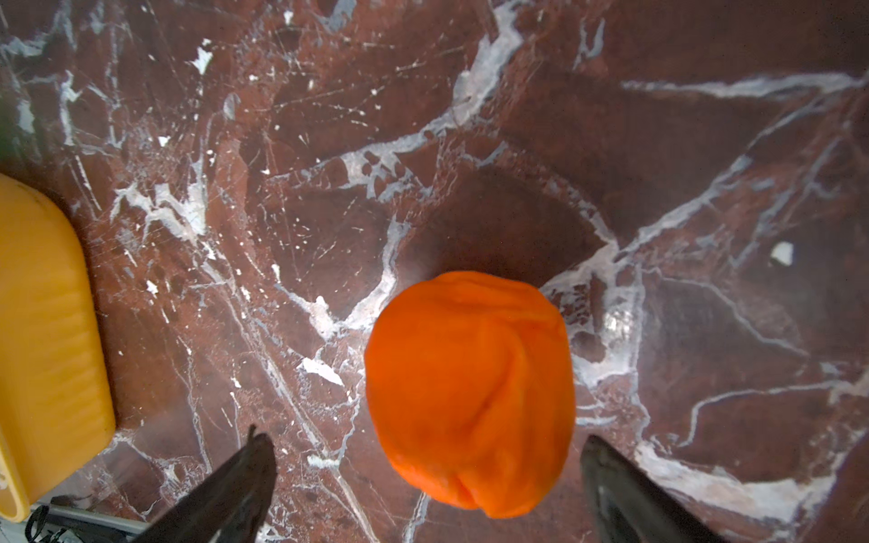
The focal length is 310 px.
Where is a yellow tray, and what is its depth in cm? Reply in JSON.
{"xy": [74, 426], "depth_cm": 23.0}
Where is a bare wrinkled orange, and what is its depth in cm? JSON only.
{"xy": [469, 374], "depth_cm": 8.0}
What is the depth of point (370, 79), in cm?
12.4
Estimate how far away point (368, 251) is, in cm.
14.7
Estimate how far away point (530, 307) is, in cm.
9.3
